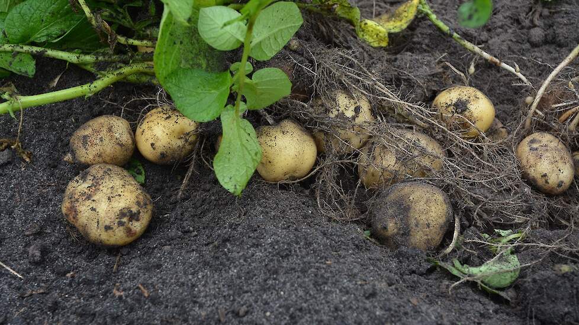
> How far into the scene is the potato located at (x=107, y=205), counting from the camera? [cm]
53.9
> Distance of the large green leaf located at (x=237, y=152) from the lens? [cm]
51.5
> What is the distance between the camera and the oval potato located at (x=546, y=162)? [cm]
61.4
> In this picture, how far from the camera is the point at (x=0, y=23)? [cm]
62.2
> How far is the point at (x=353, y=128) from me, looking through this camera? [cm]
60.2
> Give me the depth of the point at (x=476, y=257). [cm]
54.3
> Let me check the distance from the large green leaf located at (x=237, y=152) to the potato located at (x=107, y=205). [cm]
11.6
